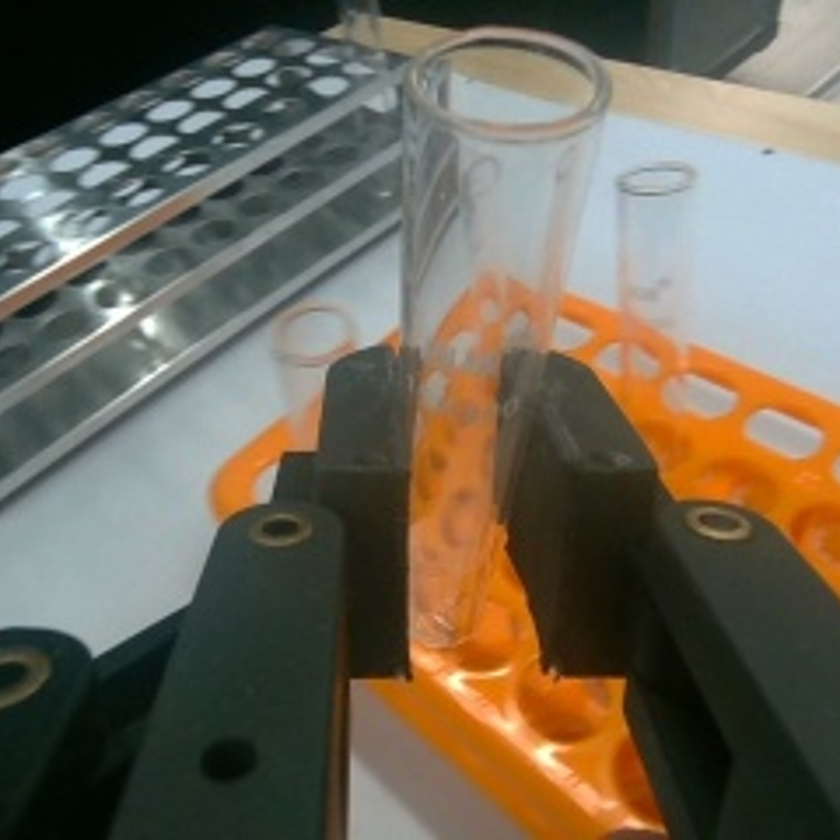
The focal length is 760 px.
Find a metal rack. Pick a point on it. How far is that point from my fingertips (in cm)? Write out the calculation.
Where the fingertips would meet: at (457, 478), depth ~ 11.2 cm
Metal rack: at (40, 327), depth ~ 27.6 cm
Forward = object depth - fingertip depth = 27.6 - 11.2 = 16.4 cm
Right of the fingertips ~ -13.9 cm
Down from the fingertips ~ -4.3 cm
Distance = sqrt(forward**2 + right**2 + down**2) = sqrt(16.4**2 + (-13.9)**2 + (-4.3)**2) = 21.9 cm
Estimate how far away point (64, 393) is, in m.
0.277
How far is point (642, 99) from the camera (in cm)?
46.3
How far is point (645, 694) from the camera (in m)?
0.081
